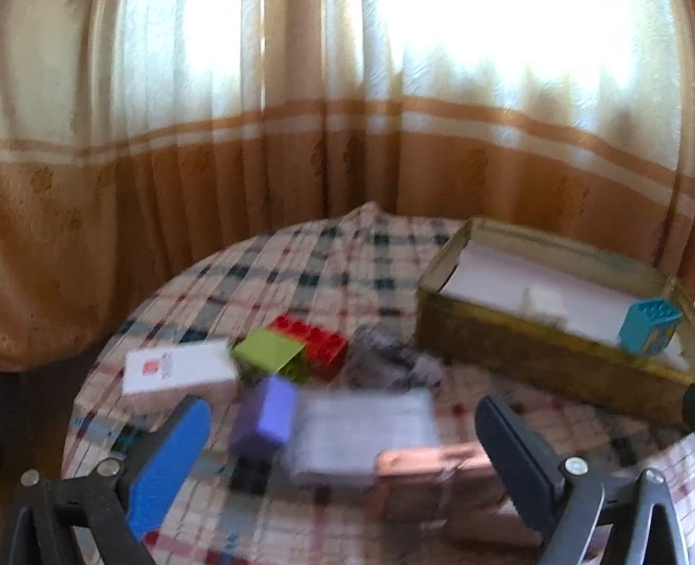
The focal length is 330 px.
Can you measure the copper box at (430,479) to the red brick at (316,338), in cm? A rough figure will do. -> approximately 14 cm
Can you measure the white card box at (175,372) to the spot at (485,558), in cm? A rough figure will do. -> approximately 21 cm
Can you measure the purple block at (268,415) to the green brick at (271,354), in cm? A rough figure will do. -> approximately 5 cm
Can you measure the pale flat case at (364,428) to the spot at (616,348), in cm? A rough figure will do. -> approximately 17 cm
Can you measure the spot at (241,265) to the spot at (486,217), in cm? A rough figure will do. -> approximately 41 cm
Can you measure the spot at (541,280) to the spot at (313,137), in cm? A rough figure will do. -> approximately 48 cm
